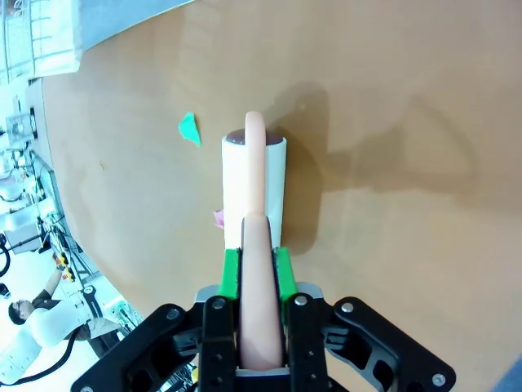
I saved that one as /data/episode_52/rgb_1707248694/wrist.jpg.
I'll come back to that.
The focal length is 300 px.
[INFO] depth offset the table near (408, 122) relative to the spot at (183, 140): -5.8 inches
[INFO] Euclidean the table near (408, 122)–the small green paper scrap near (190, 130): 8.3 inches
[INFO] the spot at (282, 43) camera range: 7.5 inches
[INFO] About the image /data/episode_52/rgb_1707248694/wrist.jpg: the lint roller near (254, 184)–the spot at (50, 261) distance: 194.3 inches
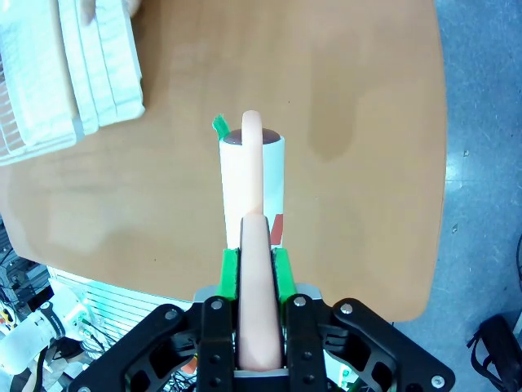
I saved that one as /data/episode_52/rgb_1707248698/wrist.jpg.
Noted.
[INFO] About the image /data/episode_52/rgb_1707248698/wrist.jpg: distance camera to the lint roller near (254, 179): 7.2 inches
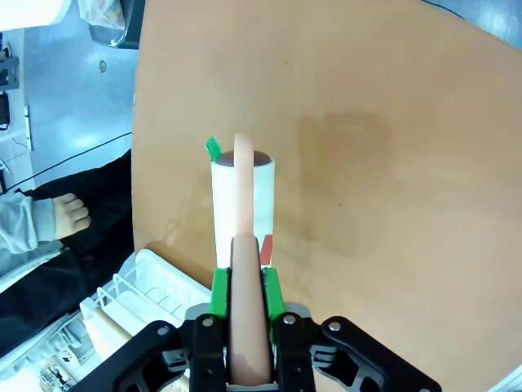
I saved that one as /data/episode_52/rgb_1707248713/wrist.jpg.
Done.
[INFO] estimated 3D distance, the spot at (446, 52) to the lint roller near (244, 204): 7.7 inches
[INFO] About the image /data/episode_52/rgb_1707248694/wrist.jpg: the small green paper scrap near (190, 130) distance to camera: 11.5 inches
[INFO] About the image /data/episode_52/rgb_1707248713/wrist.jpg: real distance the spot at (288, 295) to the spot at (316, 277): 2.2 inches
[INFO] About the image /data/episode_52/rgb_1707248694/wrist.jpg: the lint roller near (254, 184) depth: 6.9 inches
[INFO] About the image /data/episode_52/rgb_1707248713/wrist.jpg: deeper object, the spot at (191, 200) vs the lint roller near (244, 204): The spot at (191, 200)
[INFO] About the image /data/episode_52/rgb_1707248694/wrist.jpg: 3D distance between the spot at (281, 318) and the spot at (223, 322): 1.0 inches
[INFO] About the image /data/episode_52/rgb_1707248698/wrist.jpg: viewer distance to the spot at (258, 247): 5.9 inches
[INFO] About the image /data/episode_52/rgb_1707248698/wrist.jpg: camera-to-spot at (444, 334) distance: 50.7 inches
